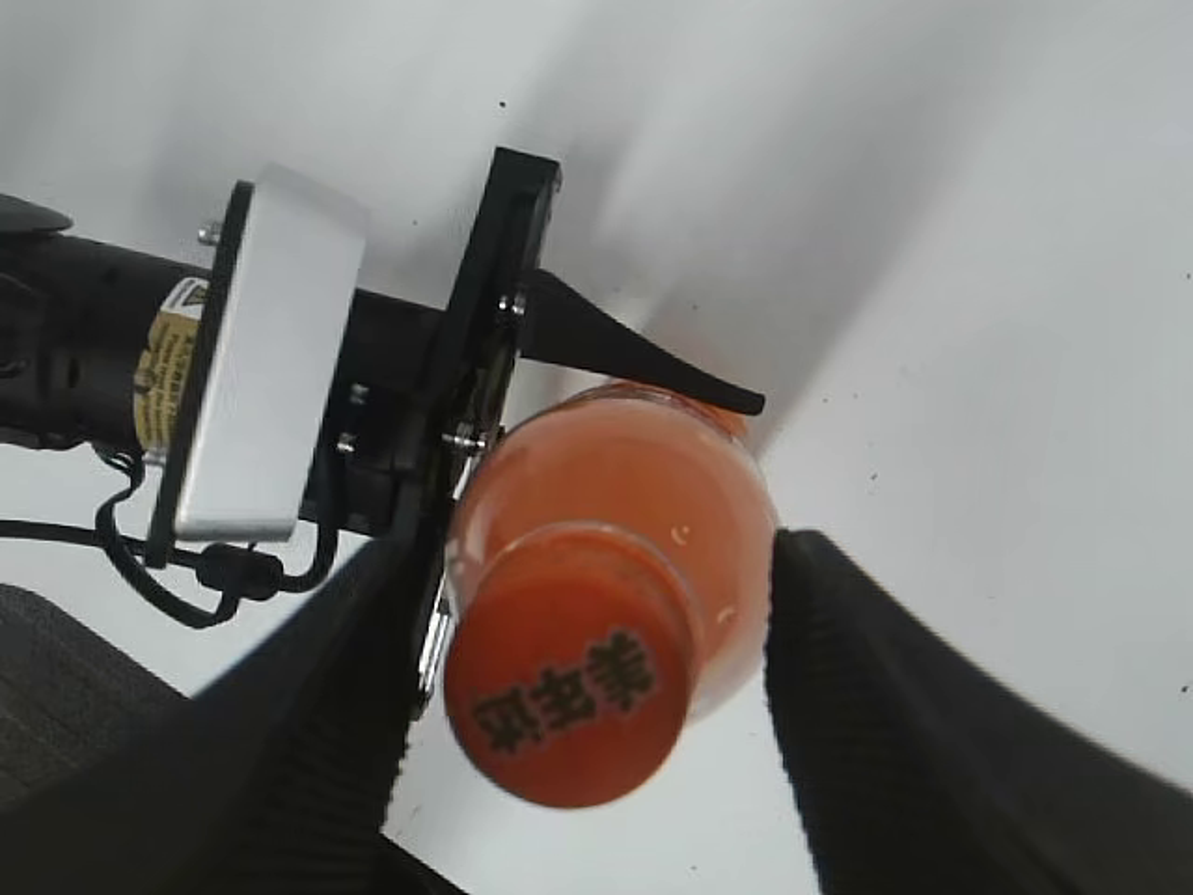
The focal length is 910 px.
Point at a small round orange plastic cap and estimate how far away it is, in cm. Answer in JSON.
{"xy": [569, 675], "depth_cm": 10.2}
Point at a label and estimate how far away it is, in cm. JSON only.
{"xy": [163, 368], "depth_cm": 23.6}
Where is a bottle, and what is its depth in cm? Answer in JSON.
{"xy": [610, 536], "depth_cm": 11.2}
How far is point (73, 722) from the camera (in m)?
1.30
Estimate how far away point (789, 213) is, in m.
0.32
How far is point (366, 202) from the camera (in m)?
0.34
